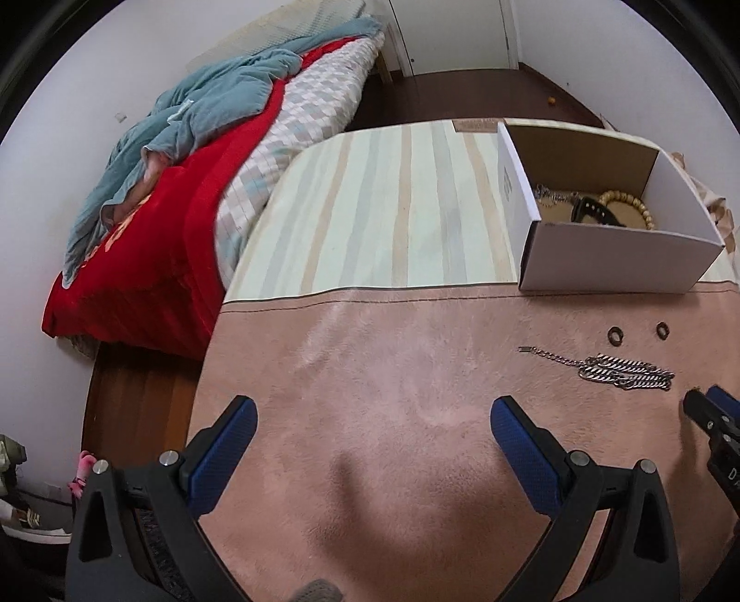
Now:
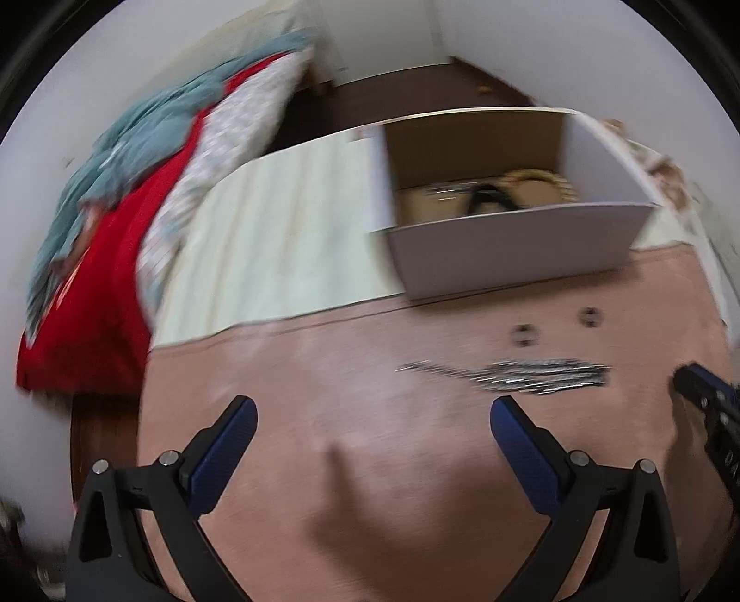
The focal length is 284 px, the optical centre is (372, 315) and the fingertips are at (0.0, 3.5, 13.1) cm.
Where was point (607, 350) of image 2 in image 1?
[672, 361]
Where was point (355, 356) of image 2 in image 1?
[474, 334]
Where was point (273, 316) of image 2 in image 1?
[385, 284]
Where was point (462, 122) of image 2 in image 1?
[572, 138]
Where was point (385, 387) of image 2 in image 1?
[502, 366]
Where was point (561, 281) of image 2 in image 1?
[642, 296]
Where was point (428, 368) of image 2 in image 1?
[539, 353]
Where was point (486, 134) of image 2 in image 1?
[594, 154]
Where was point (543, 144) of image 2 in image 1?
[636, 173]
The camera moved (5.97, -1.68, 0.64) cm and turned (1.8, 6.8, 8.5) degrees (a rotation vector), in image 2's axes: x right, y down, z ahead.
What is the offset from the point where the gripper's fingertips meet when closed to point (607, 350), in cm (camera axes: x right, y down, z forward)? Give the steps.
In image 1: (672, 361)
Lens distortion: too large to triangulate
Depth ~ 13.9 cm
Right of the camera ~ 15.6 cm
Down from the camera ~ 2.4 cm
Offset = (right, down, depth) - fingertips = (15.6, 2.4, 13.9) - (0.0, 3.5, 13.1) = (15.6, -1.1, 0.8) cm
Between the fingers? no
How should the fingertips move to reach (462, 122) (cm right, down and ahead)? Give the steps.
In image 1: (572, 138)
Lens distortion: too large to triangulate
Depth ~ 17.8 cm
Right of the camera ~ 7.2 cm
Down from the camera ~ -15.2 cm
Offset = (right, down, depth) - fingertips = (7.2, -15.2, 17.8) - (0.0, 3.5, 13.1) = (7.2, -18.7, 4.7) cm
Between the fingers? no
